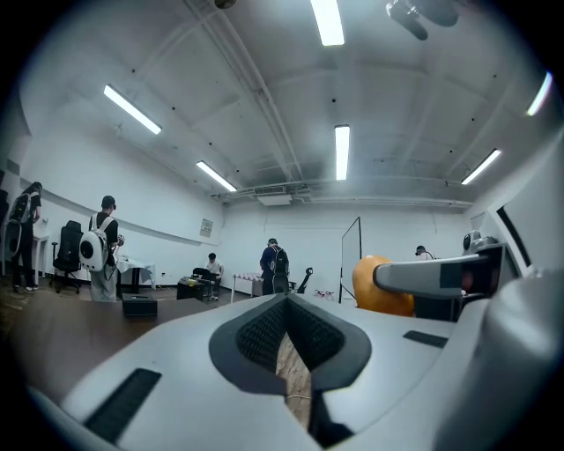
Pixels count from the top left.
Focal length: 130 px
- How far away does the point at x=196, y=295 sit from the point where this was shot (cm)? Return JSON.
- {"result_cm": 244.6}
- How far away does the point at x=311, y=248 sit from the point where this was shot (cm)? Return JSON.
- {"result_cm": 389.7}
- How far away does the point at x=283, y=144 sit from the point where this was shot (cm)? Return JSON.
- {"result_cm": 281.4}
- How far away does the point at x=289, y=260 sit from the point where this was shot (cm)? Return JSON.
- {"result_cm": 399.9}
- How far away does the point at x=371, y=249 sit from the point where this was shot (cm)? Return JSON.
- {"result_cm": 337.3}
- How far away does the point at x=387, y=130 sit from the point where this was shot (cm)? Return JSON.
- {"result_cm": 202.7}
